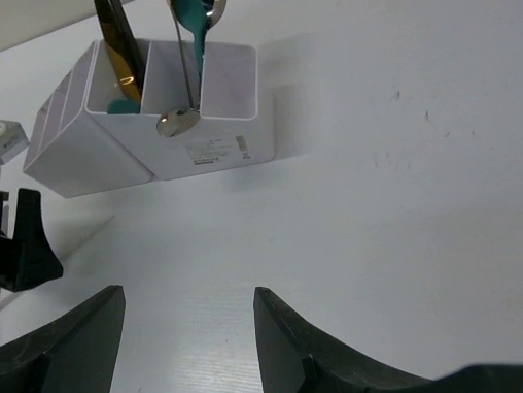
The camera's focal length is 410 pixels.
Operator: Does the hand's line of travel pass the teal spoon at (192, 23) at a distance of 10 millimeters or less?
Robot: no
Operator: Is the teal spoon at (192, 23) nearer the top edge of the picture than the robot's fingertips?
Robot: yes
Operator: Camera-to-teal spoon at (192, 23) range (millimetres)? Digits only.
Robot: 381
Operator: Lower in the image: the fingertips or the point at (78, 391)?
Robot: the point at (78, 391)
